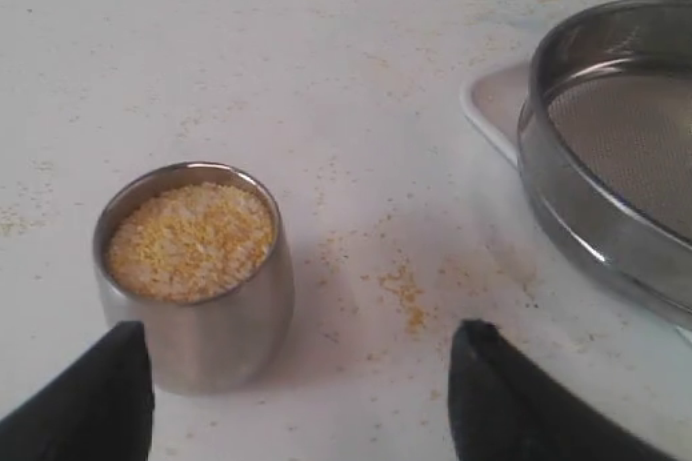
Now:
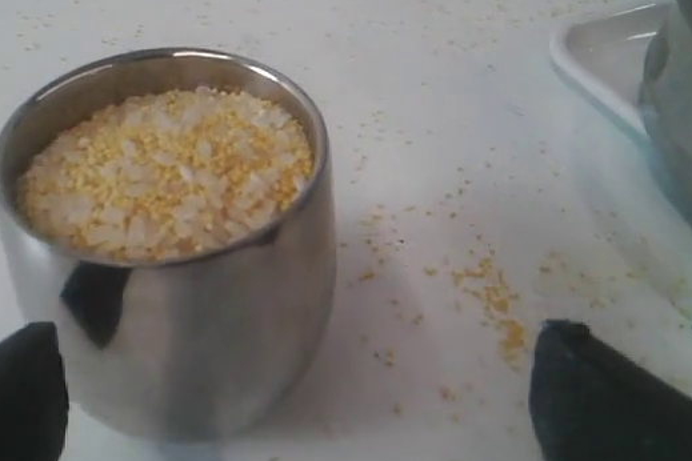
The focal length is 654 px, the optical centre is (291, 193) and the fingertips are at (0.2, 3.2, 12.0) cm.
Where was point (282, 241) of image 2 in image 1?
[257, 284]
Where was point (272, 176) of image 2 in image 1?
[250, 246]
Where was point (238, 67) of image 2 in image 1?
[227, 172]
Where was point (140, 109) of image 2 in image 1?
[170, 203]
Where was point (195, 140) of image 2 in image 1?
[204, 225]
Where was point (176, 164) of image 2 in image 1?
[195, 242]
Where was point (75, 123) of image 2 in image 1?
[131, 212]
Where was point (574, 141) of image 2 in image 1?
[472, 172]
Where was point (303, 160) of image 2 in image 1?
[267, 233]
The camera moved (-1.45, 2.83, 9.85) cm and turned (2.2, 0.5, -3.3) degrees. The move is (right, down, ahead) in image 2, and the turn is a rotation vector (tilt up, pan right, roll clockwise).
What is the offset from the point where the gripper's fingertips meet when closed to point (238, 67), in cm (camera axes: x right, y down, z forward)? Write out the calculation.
In image 1: (227, 172)
Lens distortion: small
Without the rotation = (227, 172) rotated by (-2.2, -0.5, 3.3) degrees = (222, 193)
Parallax in y = 193 - 67 = 126 px
Pixels from centre = 193 - 193 = 0 px
Depth = (focal length · move down - pixels from centre · move ahead) / parallax = (654 · 2.83 - 0 · 9.85) / 126 = (1850.82 - 0) / 126 = 1850.82 / 126 = 14.7 cm
Right of the camera = (x - centre x) · depth / focal length = (238 - 291) · 14.7 / 654 = -1.2 cm
Down from the camera = (y - centre y) · depth / focal length = (67 - 193) · 14.7 / 654 = -2.8 cm
From the fingertips = (right, down, depth) - fingertips = (-1.2, -2.8, 14.7) - (0.2, 3.2, 12.0) = (-1.4, -6.0, 2.7) cm
Between the fingers? no
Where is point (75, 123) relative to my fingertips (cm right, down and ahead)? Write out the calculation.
In image 1: (131, 212)
Lens distortion: small
Without the rotation = (131, 212) rotated by (-2.2, -0.5, 3.3) degrees = (123, 228)
Parallax in y = 228 - 123 = 105 px
Pixels from centre = 228 - 193 = 35 px
Depth = (focal length · move down - pixels from centre · move ahead) / parallax = (654 · 2.83 - 35 · 9.85) / 105 = (1850.82 - 344.75) / 105 = 1506.07 / 105 = 14.3 cm
Right of the camera = (x - centre x) · depth / focal length = (75 - 291) · 14.3 / 654 = -4.7 cm
Down from the camera = (y - centre y) · depth / focal length = (123 - 193) · 14.3 / 654 = -1.5 cm
From the fingertips = (right, down, depth) - fingertips = (-4.7, -1.5, 14.3) - (0.2, 3.2, 12.0) = (-4.9, -4.7, 2.3) cm
Between the fingers? no
